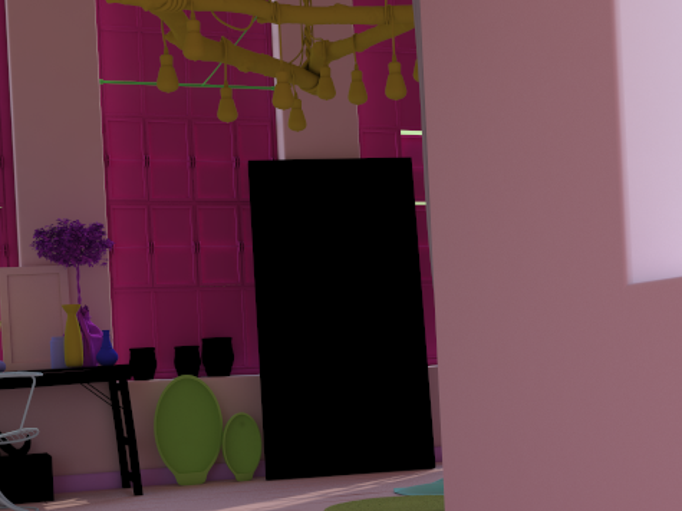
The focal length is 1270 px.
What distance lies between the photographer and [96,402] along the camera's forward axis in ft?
28.3

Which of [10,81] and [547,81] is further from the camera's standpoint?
[10,81]

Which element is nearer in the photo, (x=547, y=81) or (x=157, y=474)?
(x=547, y=81)

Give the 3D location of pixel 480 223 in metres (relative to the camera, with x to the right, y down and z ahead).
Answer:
(0.45, -0.11, 4.14)

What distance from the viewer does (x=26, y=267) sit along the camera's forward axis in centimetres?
855

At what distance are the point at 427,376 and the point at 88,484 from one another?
236 centimetres

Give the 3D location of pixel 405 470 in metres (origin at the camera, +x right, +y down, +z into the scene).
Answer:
(0.43, 1.46, 8.59)

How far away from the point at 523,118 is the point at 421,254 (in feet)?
19.0

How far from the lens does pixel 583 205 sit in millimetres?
3437

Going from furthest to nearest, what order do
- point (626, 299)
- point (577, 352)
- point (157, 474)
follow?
point (157, 474), point (577, 352), point (626, 299)

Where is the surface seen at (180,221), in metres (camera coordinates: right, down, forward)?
(-1.11, -0.22, 9.12)

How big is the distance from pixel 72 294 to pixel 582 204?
5755mm

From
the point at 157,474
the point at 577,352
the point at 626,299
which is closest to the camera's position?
the point at 626,299

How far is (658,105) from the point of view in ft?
10.8

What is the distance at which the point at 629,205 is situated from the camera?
127 inches

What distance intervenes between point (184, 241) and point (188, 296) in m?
0.38

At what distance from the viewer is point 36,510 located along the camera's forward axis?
24.1 feet

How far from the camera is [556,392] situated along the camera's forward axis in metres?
3.61

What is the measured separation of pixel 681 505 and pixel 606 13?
1.28 m

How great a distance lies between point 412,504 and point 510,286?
267 cm

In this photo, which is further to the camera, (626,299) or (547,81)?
(547,81)

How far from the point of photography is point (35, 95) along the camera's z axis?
8.71m

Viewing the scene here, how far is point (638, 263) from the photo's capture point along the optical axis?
3.23 m
